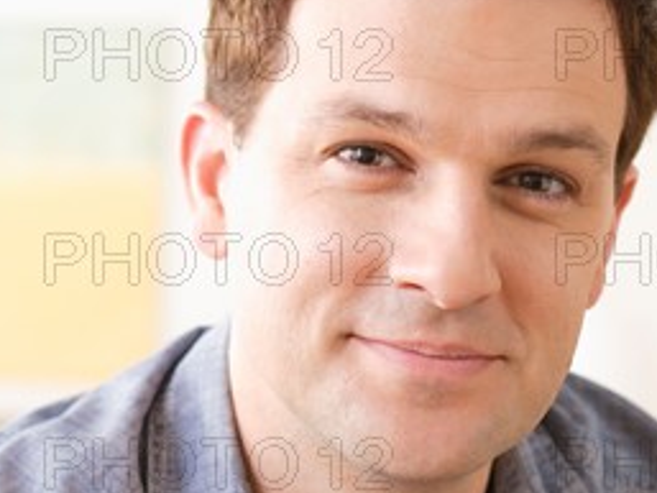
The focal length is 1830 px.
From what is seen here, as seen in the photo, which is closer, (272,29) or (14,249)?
(272,29)

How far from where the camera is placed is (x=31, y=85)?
19.8ft

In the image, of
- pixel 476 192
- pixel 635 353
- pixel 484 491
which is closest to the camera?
pixel 476 192

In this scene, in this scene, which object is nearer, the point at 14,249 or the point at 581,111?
the point at 581,111

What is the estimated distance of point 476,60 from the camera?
4.00 ft

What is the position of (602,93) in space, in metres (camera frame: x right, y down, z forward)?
(0.19, -0.11, 1.29)

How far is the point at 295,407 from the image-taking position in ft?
4.19

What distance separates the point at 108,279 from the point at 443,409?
4.84m

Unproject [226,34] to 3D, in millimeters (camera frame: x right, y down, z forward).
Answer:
(-78, -162, 1403)

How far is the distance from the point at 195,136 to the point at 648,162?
4.42 meters

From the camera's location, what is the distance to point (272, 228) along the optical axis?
1.28 m

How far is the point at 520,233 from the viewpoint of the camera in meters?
1.22

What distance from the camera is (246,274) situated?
1287 mm

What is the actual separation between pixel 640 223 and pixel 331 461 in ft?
15.1

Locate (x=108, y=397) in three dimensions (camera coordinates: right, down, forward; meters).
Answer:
(-0.17, 0.12, 1.39)

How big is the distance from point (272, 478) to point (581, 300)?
0.87 ft

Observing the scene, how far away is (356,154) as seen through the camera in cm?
124

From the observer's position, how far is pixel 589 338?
3658 mm

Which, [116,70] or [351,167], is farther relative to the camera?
[116,70]

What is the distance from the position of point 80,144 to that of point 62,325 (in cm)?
60

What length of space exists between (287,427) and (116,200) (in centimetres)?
478

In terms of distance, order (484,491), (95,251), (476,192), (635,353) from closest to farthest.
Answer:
(476,192) → (484,491) → (635,353) → (95,251)

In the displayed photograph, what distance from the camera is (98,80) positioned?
239 inches
